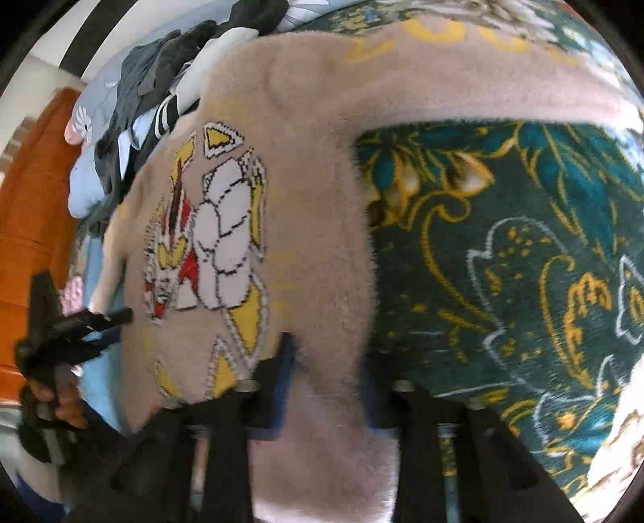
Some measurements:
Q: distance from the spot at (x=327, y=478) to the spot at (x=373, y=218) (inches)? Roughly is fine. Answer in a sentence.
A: The estimated distance from the spot at (x=373, y=218) to the spot at (x=327, y=478) is 6 in.
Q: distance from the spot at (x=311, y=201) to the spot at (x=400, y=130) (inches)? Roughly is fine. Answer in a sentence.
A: The estimated distance from the spot at (x=400, y=130) to the spot at (x=311, y=201) is 3 in.
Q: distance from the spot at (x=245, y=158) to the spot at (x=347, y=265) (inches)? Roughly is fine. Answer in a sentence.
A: The estimated distance from the spot at (x=347, y=265) to the spot at (x=245, y=158) is 4 in.
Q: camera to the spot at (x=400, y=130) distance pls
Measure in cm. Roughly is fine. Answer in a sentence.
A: The depth of the spot at (x=400, y=130) is 13 cm.
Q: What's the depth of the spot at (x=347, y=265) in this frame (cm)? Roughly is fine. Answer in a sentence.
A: The depth of the spot at (x=347, y=265) is 11 cm.
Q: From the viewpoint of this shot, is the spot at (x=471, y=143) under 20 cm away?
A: Yep
